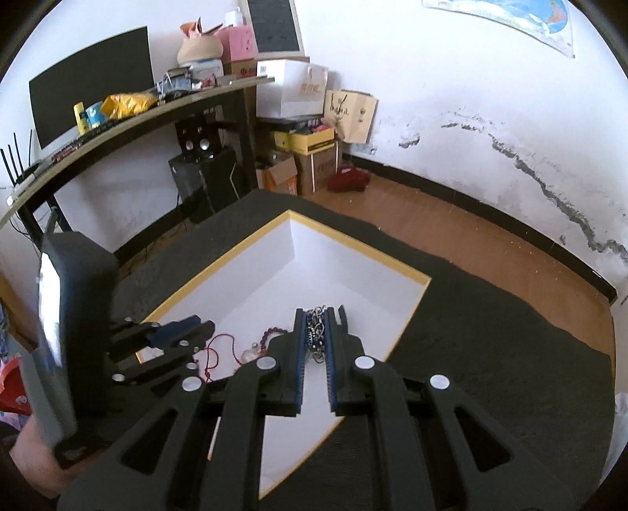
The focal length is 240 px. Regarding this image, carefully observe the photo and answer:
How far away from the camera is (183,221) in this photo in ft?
4.323

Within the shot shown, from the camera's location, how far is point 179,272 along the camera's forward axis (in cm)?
43.8

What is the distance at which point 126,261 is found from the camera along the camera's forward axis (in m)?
1.090

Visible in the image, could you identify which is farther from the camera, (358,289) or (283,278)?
(283,278)

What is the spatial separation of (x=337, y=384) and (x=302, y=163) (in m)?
1.338

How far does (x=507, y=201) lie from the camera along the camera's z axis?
3.590 feet

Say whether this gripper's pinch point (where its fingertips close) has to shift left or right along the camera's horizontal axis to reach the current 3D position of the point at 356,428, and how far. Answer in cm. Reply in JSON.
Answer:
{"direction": "right", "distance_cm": 5.0}

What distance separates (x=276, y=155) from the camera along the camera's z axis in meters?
1.276

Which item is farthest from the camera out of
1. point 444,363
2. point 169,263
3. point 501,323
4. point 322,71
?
point 322,71

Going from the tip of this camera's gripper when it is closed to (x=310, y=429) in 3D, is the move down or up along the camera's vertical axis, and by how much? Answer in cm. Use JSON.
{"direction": "down", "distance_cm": 17.7}

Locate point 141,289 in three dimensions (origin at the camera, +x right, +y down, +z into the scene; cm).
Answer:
(-36.2, 6.7, 40.4)

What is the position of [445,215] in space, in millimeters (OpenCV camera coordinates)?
(779, -252, 1287)

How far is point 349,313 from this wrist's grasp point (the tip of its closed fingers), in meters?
0.244

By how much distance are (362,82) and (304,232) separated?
55.34 inches

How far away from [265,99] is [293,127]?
25.9 cm

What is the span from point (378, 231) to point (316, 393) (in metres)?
0.356

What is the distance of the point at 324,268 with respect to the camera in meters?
0.403

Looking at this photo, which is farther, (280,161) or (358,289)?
(280,161)

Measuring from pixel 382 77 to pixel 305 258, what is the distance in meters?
1.373

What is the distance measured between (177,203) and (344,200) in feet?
3.300

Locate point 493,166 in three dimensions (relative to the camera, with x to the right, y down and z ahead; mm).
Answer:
(1039, -530, 1045)

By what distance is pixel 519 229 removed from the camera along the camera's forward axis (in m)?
1.109

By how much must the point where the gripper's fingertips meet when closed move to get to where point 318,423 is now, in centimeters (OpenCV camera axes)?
(0.2, 17.1, 12.0)

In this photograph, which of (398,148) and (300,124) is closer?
(300,124)

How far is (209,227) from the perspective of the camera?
1.755ft

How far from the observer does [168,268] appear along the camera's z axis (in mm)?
445

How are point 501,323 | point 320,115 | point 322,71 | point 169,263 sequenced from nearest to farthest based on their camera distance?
point 501,323
point 169,263
point 322,71
point 320,115
